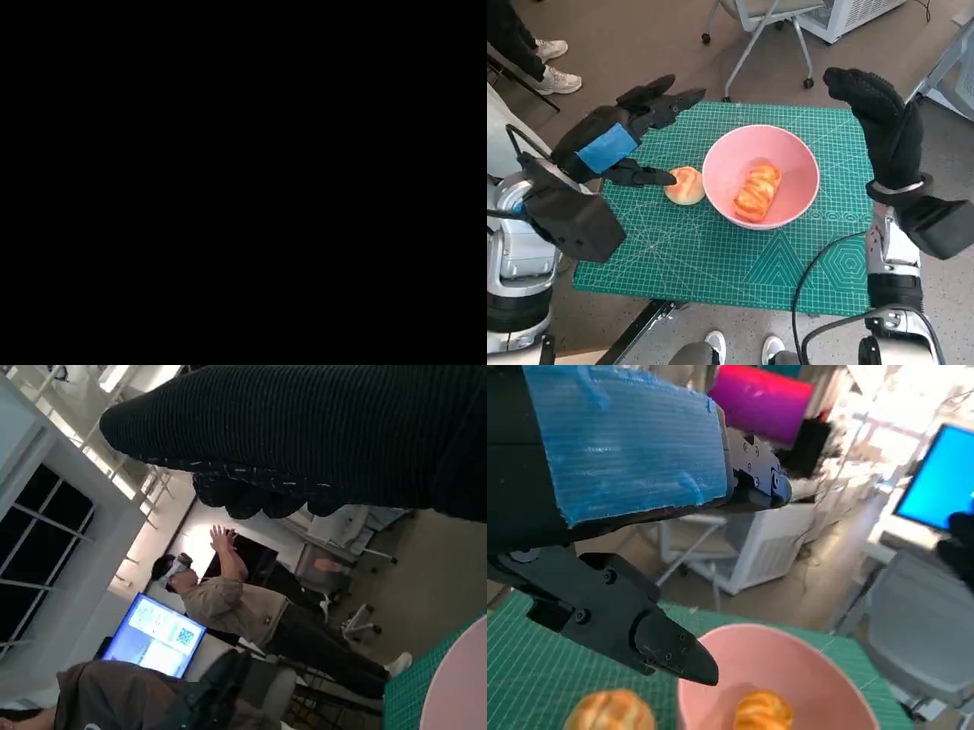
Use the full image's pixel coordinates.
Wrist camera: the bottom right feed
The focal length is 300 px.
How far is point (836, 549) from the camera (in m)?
3.248
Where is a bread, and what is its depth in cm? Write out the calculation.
Pixel: (762, 711)
Edges: (736, 710), (791, 710)
Size in the image = 791 − 736 = 55 px
Actual size ≈ 6.1 cm
Distance = focal length × actual size ÷ size in the image = 300 × 6.1 ÷ 55 = 33.3 cm
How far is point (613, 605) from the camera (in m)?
0.082
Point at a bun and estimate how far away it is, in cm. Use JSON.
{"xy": [612, 712], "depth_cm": 25.6}
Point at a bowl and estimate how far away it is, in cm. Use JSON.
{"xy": [791, 665], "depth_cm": 36.2}
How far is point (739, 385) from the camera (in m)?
1.599
